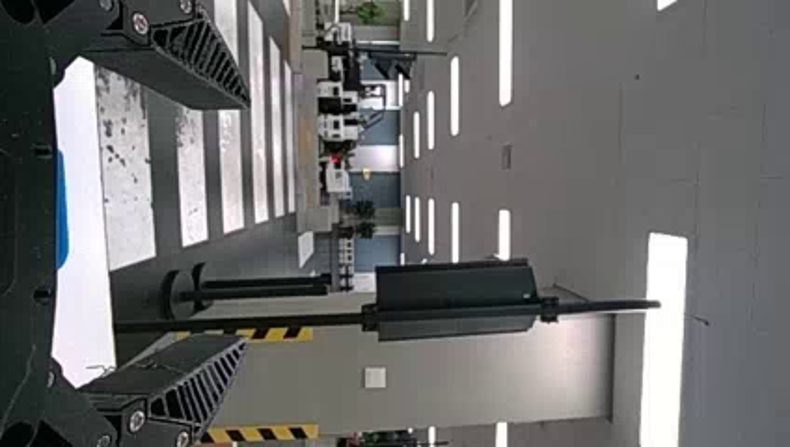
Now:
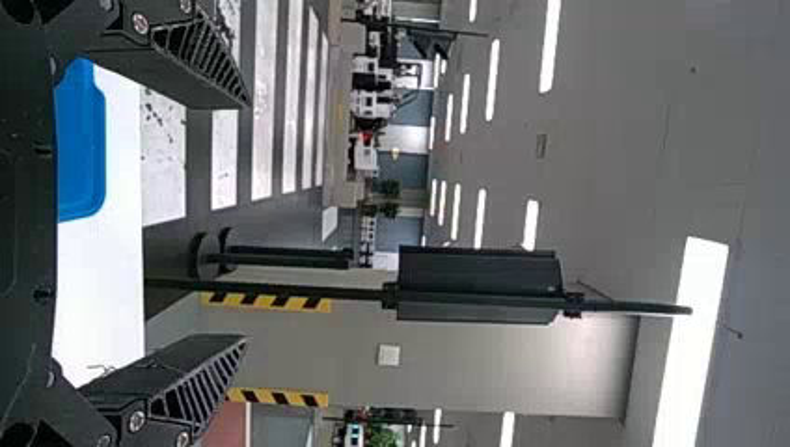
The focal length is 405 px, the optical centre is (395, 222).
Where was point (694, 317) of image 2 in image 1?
[663, 310]
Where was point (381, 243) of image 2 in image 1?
[360, 263]
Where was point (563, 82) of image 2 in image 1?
[523, 95]
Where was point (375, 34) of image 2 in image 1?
[337, 59]
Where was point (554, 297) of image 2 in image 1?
[530, 303]
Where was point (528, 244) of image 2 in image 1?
[503, 254]
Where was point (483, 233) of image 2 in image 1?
[459, 246]
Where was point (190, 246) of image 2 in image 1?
[162, 286]
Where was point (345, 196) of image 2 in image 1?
[320, 220]
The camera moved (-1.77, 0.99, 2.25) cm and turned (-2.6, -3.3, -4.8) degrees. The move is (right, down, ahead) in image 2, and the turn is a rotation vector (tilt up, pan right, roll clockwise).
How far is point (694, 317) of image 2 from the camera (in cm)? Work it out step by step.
In image 1: (663, 310)
Lens distortion: small
Without the rotation = (663, 310) rotated by (2.6, 3.3, 4.8) degrees = (687, 318)
Parallax in x = 687 − 694 = -7 px, too small to triangulate
Estimated depth ≈ 202.1 cm
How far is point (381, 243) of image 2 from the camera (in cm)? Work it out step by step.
In image 1: (360, 263)
Lens distortion: small
Without the rotation = (360, 263) rotated by (2.6, 3.3, 4.8) degrees = (381, 242)
Parallax in y = 242 − 243 = -1 px, too small to triangulate
Estimated depth ≈ 1106.8 cm
